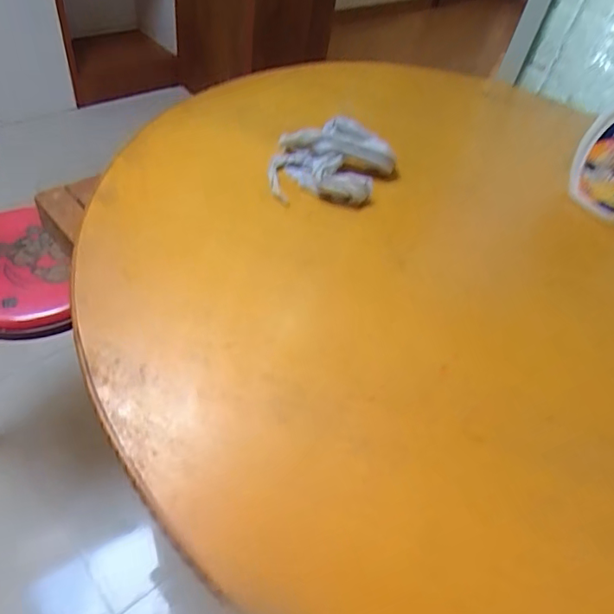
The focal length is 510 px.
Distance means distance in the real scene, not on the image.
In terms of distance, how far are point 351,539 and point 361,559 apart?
12mm

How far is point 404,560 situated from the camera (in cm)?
30.5

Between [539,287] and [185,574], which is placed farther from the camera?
[185,574]

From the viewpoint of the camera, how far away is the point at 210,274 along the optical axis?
43.8 cm

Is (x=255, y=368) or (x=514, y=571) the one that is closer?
(x=514, y=571)

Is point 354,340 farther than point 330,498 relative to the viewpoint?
Yes

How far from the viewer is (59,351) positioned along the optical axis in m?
1.216

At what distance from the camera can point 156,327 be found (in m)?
0.396

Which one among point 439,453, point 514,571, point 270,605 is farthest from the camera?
point 439,453

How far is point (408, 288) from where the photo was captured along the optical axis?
450 millimetres

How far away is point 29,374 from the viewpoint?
3.971 ft

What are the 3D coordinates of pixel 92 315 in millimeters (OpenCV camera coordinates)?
(-169, 6, 397)

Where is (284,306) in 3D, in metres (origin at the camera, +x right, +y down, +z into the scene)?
(-0.019, 0.000, 0.423)

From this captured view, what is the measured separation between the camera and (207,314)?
0.409 m

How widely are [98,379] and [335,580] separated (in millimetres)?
207

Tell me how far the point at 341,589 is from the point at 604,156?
52.5cm

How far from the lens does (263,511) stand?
311 millimetres

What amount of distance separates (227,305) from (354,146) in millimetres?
250

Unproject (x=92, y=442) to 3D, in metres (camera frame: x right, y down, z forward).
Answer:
(-0.514, 0.325, 1.213)

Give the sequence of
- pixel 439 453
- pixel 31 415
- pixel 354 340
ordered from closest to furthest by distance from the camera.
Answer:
1. pixel 439 453
2. pixel 354 340
3. pixel 31 415

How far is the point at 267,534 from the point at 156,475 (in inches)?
3.15

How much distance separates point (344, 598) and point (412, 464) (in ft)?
0.314

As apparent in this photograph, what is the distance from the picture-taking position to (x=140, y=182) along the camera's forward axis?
0.510 meters
